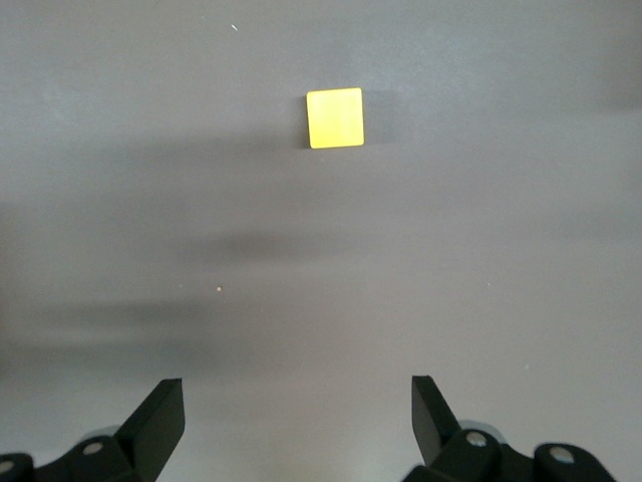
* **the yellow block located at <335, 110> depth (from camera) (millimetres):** 347
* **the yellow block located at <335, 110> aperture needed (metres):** 0.049
